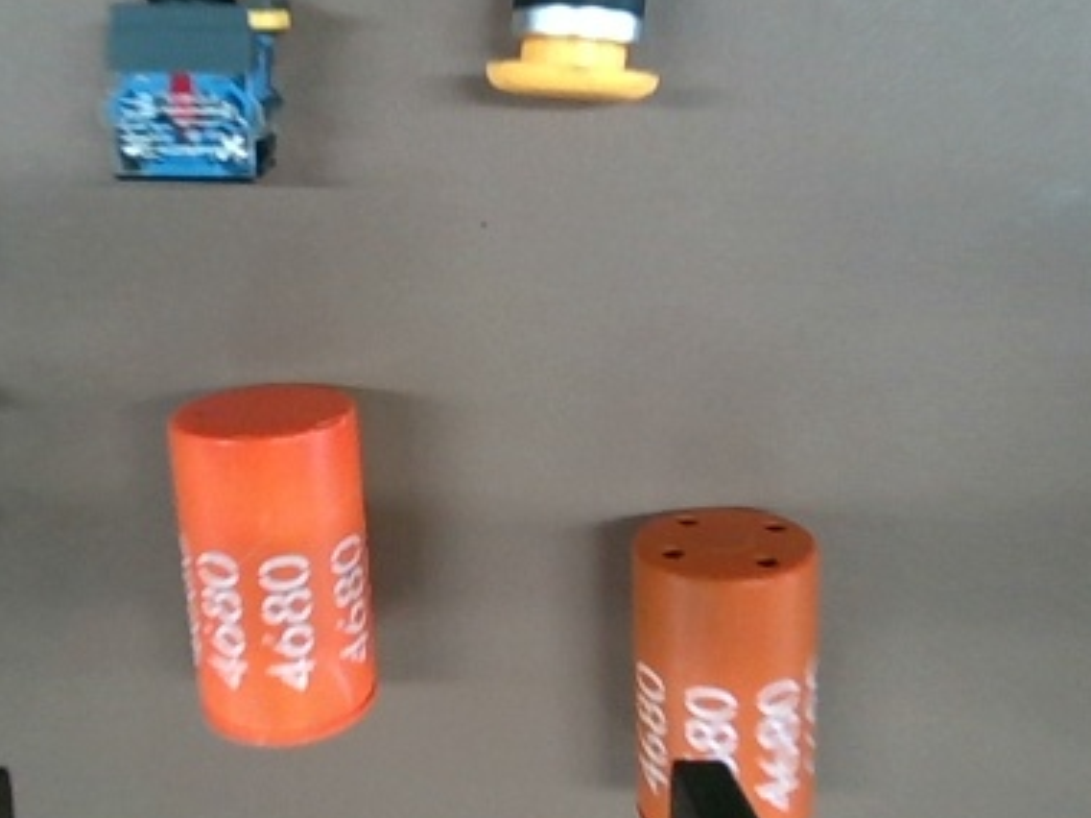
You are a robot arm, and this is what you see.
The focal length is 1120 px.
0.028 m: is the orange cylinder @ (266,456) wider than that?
Yep

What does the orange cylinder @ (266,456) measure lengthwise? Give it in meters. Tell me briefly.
It measures roughly 0.088 m.

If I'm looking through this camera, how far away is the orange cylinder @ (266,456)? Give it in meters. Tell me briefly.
0.254 m, roughly.

